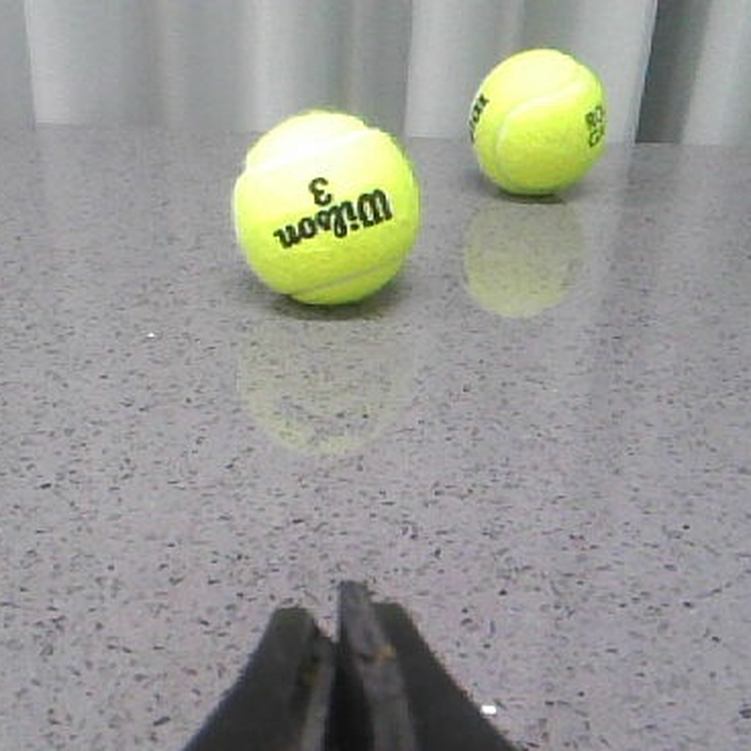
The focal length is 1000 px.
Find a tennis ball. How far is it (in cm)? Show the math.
Pixel: (327, 198)
Endpoints: (326, 113), (326, 303)
Apparent size = 303 - 113 = 190 px
Actual size: about 6.7 cm
Distance = focal length * actual size / apparent size = 1000 * 6.7 / 190 = 35.3 cm
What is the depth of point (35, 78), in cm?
62.0
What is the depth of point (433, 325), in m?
0.364
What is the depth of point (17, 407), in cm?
30.3
